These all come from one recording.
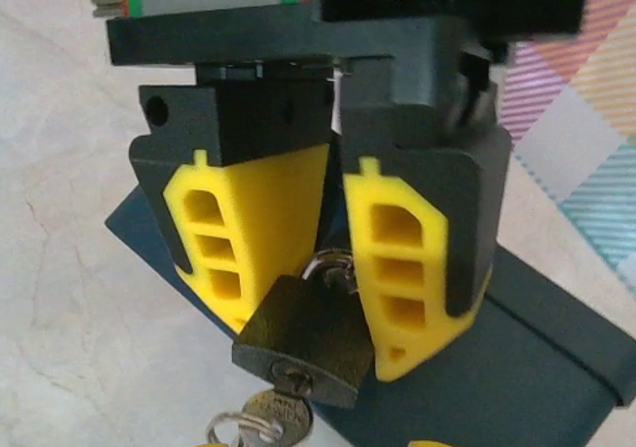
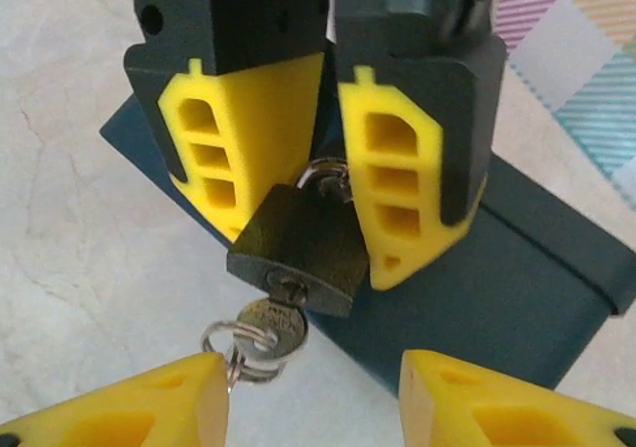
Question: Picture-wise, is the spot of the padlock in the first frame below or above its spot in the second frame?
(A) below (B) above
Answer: A

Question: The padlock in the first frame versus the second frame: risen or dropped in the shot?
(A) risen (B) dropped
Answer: B

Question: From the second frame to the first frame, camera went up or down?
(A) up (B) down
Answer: A

